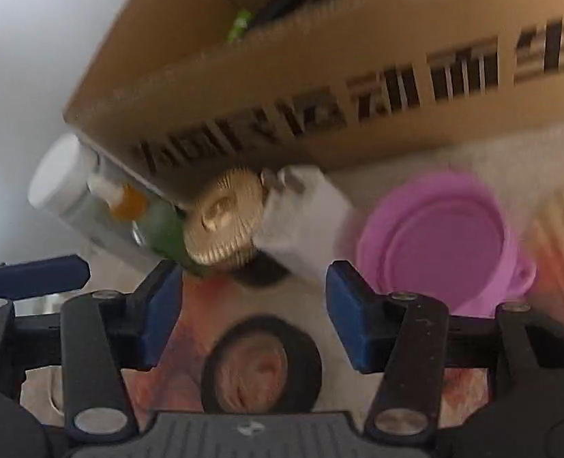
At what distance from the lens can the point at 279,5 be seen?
1.301 feet

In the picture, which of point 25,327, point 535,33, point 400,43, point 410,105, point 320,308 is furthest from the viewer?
point 320,308

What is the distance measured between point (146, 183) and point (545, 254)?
0.853 ft

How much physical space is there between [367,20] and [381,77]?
35 mm

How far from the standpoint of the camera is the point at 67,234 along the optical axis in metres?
0.965

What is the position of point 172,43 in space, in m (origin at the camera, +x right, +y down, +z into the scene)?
(-0.087, -0.146, 0.380)

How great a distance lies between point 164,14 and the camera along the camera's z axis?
375mm

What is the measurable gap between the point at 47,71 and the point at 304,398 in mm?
937

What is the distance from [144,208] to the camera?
27.9cm

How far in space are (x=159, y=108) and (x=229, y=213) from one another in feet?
0.225

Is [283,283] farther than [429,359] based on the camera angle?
Yes

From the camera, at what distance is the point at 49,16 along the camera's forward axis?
921 mm

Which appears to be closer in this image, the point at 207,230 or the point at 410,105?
the point at 410,105

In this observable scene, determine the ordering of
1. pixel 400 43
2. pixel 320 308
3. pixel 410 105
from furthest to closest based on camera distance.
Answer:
pixel 320 308 > pixel 410 105 > pixel 400 43

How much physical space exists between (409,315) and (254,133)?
0.641 ft

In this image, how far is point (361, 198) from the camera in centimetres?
27.8

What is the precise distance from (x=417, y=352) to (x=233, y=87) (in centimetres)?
18.7

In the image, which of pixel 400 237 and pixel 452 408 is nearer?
pixel 452 408

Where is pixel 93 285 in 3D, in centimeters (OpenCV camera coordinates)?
(-15.2, 5.0, 39.6)

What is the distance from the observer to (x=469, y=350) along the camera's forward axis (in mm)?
89

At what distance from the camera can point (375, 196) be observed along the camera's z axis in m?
0.273

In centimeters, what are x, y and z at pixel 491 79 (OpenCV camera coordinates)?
(9.2, -6.2, 20.1)

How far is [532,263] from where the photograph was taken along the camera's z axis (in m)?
0.195
